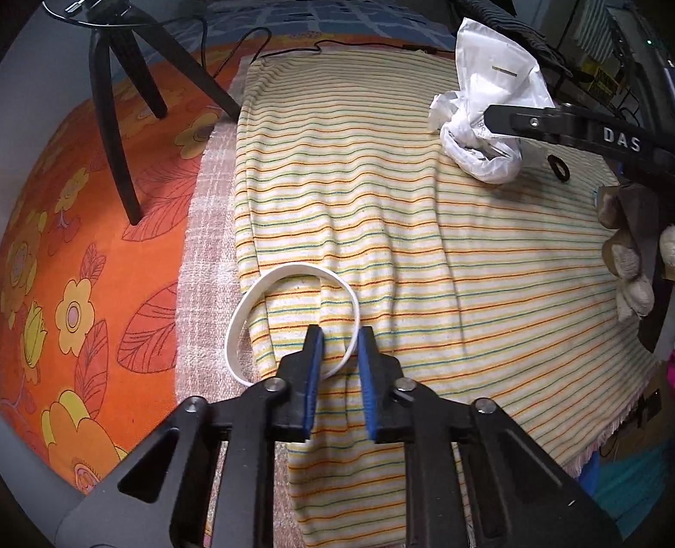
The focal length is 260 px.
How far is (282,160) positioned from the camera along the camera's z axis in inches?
6.74

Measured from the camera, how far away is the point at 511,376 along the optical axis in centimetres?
12.8

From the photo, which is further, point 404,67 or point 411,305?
point 404,67

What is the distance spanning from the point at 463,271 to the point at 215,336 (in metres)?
0.149

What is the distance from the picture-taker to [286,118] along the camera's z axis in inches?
7.52

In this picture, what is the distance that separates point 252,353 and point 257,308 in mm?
24

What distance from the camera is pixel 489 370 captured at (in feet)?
0.422

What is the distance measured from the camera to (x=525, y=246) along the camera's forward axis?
0.161 meters

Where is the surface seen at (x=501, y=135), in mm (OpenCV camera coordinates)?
(116, -97, 142)

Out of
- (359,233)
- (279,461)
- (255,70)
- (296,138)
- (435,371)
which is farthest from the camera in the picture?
(255,70)

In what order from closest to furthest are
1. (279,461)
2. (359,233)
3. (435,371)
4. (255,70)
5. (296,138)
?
1. (279,461)
2. (435,371)
3. (359,233)
4. (296,138)
5. (255,70)

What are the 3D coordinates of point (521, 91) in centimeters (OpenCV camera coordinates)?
(13.0, -12.7, 11.8)

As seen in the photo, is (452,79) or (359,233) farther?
(452,79)

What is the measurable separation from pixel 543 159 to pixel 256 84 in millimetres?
280

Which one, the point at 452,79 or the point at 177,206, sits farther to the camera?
the point at 452,79

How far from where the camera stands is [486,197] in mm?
174

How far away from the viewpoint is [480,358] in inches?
5.15

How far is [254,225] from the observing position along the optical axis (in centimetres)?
15.2

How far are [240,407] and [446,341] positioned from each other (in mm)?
110

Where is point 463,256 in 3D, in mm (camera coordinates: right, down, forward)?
(79, -11, 153)

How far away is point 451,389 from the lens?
12.4 centimetres

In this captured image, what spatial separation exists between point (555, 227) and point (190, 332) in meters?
0.288

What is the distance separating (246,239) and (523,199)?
21.9 centimetres
